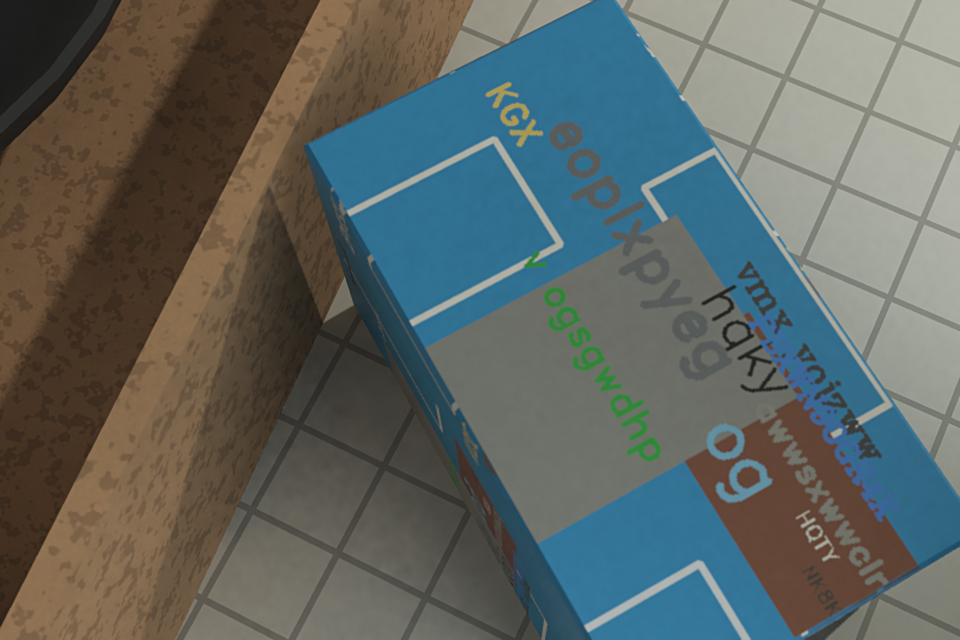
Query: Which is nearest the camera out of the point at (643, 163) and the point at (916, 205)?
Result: the point at (643, 163)
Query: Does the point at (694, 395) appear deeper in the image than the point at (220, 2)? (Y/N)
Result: N
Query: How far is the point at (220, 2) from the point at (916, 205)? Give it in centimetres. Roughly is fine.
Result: 18 cm
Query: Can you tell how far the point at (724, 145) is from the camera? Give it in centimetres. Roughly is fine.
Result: 33 cm
